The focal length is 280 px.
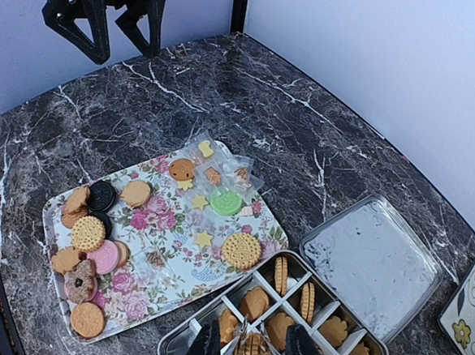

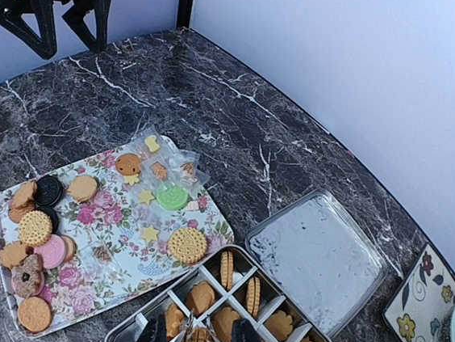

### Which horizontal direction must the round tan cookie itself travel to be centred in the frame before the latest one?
right

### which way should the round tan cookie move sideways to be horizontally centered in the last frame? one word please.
right

